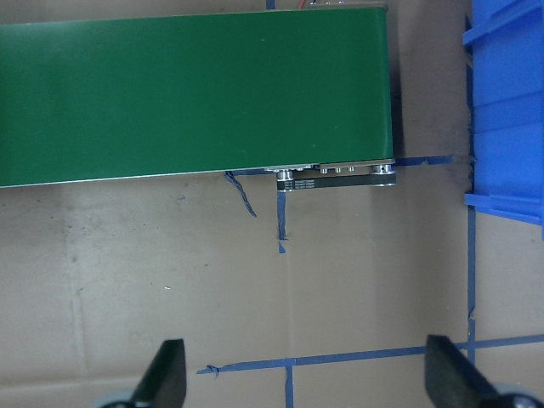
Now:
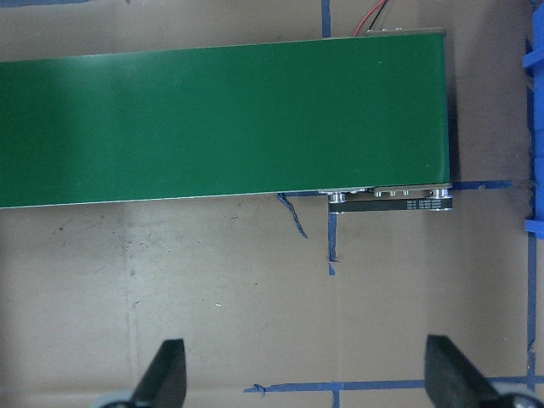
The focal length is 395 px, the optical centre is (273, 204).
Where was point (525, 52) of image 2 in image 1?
[465, 29]
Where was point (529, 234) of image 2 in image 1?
[469, 207]
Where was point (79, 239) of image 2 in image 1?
[14, 225]
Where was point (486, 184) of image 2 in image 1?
[429, 159]
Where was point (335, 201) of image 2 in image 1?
[282, 178]
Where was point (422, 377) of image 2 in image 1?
[370, 348]
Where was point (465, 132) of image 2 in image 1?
[409, 108]
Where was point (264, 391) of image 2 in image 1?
[217, 371]
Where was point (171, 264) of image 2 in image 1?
[116, 248]
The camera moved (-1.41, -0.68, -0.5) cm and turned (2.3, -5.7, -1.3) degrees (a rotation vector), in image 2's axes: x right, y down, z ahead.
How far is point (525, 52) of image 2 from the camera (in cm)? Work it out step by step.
In image 1: (465, 29)
Lens distortion: small
Without the rotation = (465, 29) rotated by (-2.3, 5.7, 1.3) degrees = (516, 43)
Parallax in x = 516 - 525 = -9 px, too small to triangulate
Depth ≈ 46.1 cm
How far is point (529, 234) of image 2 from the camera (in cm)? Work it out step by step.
In image 1: (469, 207)
Lens distortion: small
Without the rotation = (469, 207) rotated by (-2.3, 5.7, 1.3) degrees = (521, 229)
Parallax in x = 521 - 529 = -8 px, too small to triangulate
Depth ≈ 47.2 cm
